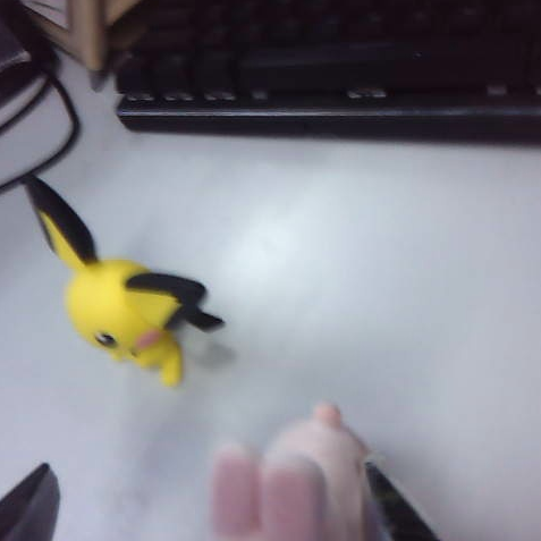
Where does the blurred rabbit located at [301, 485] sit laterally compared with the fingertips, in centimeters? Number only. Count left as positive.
-1.7
